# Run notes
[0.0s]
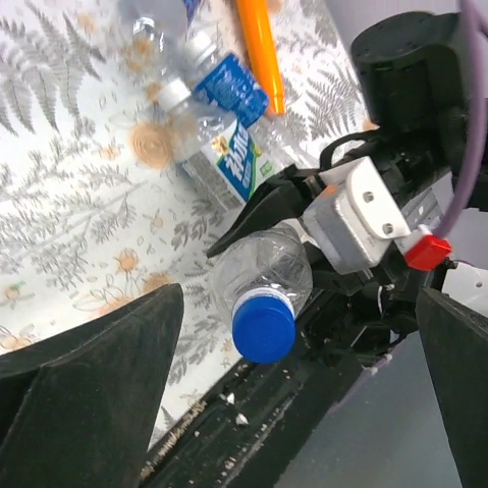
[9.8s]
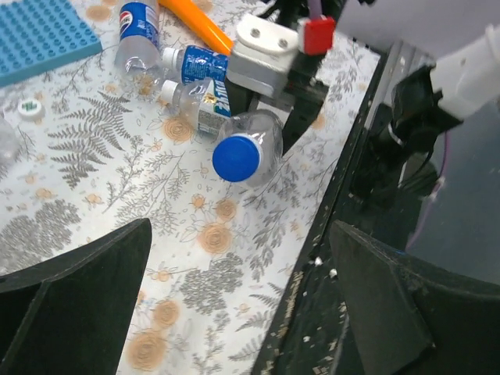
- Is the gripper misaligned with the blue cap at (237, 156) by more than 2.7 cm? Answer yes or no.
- No.
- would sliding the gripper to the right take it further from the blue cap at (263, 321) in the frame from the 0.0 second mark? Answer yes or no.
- Yes.
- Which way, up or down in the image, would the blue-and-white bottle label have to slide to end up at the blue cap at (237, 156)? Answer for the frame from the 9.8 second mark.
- Down.
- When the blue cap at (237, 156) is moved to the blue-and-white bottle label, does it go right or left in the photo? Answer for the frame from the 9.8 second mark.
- Left.
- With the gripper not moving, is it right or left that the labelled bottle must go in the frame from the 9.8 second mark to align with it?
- Right.
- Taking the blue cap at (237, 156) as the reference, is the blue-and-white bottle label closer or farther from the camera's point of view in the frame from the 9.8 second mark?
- Farther.
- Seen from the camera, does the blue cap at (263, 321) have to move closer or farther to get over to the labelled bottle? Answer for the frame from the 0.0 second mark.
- Farther.
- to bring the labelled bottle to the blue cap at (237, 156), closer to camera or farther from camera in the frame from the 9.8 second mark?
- Closer.
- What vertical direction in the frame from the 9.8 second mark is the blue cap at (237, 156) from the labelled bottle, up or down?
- Down.
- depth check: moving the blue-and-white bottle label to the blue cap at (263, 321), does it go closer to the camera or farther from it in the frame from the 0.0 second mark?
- Closer.
